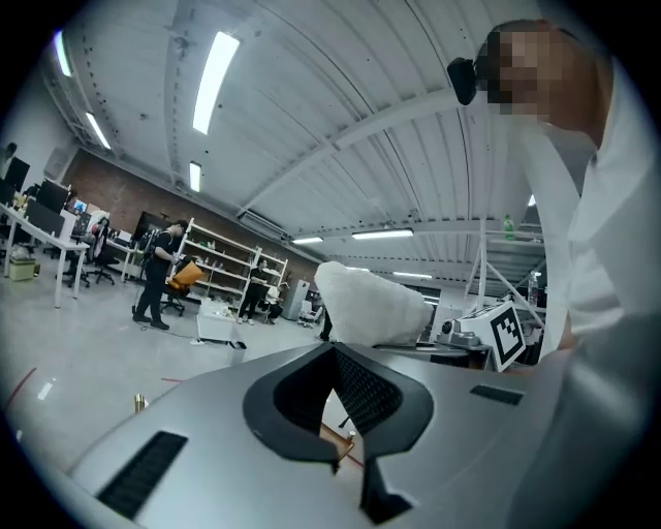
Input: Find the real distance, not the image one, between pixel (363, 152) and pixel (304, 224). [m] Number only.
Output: 2.80
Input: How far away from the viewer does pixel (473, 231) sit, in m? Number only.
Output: 1.92
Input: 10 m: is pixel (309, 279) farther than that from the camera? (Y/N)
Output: N
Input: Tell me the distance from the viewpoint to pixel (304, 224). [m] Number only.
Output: 4.17
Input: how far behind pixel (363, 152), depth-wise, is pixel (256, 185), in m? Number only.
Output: 1.18
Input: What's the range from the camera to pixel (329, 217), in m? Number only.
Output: 3.42
